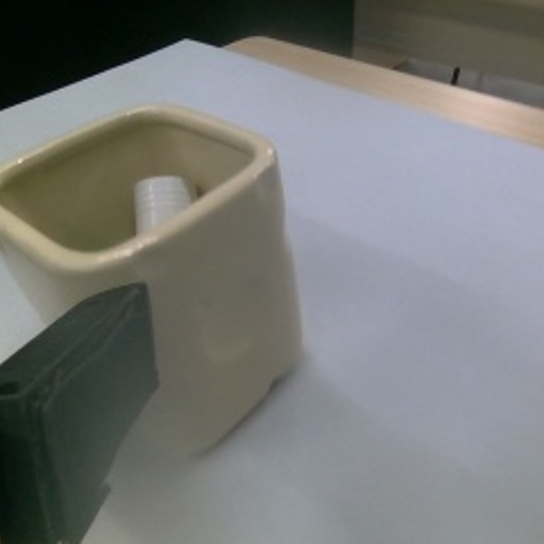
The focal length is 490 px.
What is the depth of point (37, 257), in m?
0.129
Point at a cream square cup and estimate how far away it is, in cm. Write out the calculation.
Pixel: (51, 202)
Opposite edges: (87, 128), (264, 394)
Span in pixels = sqrt((264 - 87)^2 + (394 - 128)^2) = 320 px
Real span ≈ 12.3 cm
Distance from the camera = focal length * real span / span in pixels = 490 * 12.3 / 320 = 18.8 cm
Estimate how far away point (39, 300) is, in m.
0.158
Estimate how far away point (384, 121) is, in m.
0.396
